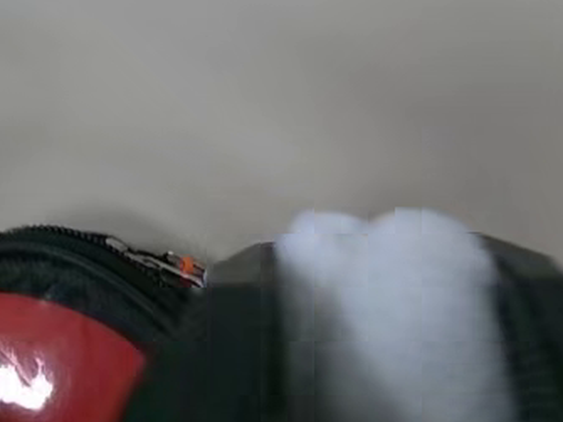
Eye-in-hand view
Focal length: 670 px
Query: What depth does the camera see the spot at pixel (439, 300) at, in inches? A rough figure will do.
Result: 3 in
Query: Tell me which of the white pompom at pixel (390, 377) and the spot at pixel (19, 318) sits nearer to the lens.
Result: the white pompom at pixel (390, 377)
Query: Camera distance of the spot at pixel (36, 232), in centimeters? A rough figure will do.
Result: 15 cm
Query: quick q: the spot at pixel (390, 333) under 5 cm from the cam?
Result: no
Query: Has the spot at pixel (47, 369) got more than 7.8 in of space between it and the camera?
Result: no
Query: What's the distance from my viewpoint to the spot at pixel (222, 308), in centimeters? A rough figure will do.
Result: 7 cm
